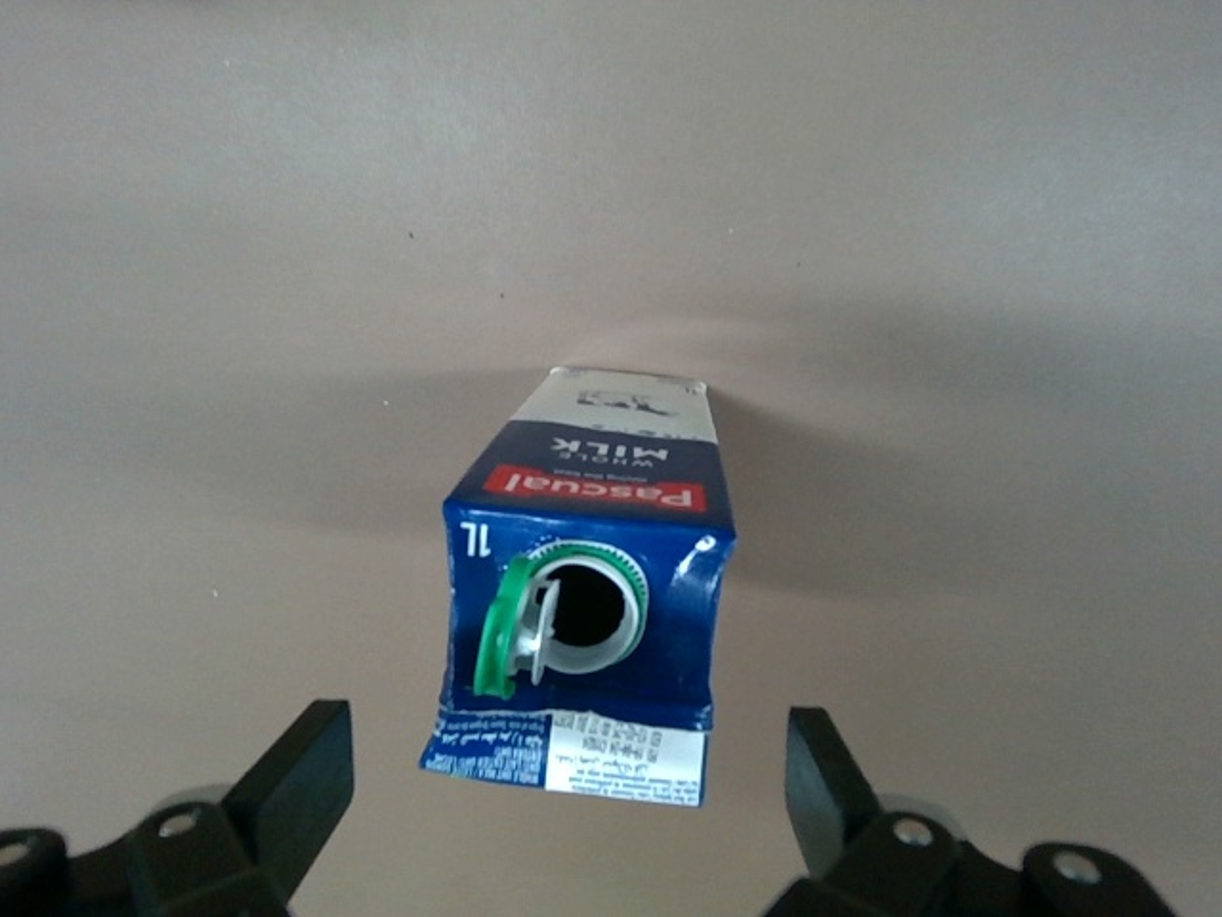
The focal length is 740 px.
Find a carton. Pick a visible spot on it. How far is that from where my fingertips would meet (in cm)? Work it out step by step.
Where the fingertips would meet: at (570, 746), depth ≈ 16.4 cm
Carton: at (587, 524), depth ≈ 17.7 cm
Ahead = object depth − fingertip depth = 17.7 − 16.4 = 1.3 cm
Right of the fingertips ≈ 0.3 cm
Down from the fingertips ≈ -4.8 cm
Straight-line distance = √(ahead² + right² + down²) = √(1.3² + 0.3² + (-4.8)²) = 5.0 cm
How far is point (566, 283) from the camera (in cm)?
34.7
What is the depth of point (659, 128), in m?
0.324
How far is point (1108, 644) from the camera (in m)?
0.388
